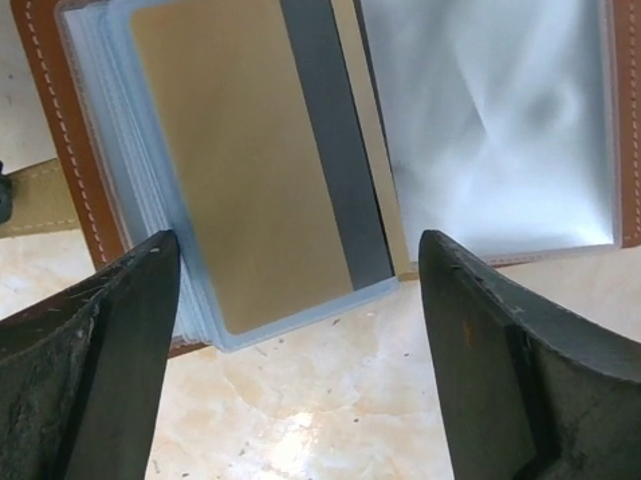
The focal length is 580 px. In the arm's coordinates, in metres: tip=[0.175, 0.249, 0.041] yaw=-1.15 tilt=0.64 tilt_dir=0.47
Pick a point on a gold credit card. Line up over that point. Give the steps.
Gold credit card: pixel (229, 172)
Where the gripper would land: (300, 240)
Gap right in the picture: about -0.018 m
Gap up in the picture: about 0.018 m
Picture right, in the arm's axes = (cos(yaw), sin(yaw)) = (cos(-1.15), sin(-1.15)) = (0.408, -0.913)
Picture up, in the arm's axes = (-sin(yaw), cos(yaw)) = (0.913, 0.408)
Move = gap right * picture right + gap up * picture up = -0.018 * (0.408, -0.913) + 0.018 * (0.913, 0.408) = (0.009, 0.024) m
Target = tip + move = (0.175, 0.249) + (0.009, 0.024) = (0.184, 0.273) m
Distance to move = sqrt(0.009^2 + 0.024^2) = 0.026 m
Already lined up (within 0.02 m)? 0.026 >= 0.02, so no
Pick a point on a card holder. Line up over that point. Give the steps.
Card holder: pixel (52, 91)
Where the gripper would land: (300, 240)
Gap right in the picture: about -0.057 m
Gap up in the picture: about 0.039 m
Picture right, in the arm's axes = (cos(yaw), sin(yaw)) = (cos(-1.15), sin(-1.15)) = (0.408, -0.913)
Picture up, in the arm's axes = (-sin(yaw), cos(yaw)) = (0.913, 0.408)
Move = gap right * picture right + gap up * picture up = -0.057 * (0.408, -0.913) + 0.039 * (0.913, 0.408) = (0.012, 0.068) m
Target = tip + move = (0.175, 0.249) + (0.012, 0.068) = (0.187, 0.317) m
Distance to move = sqrt(0.012^2 + 0.068^2) = 0.069 m
Already lined up (within 0.02 m)? 0.069 >= 0.02, so no
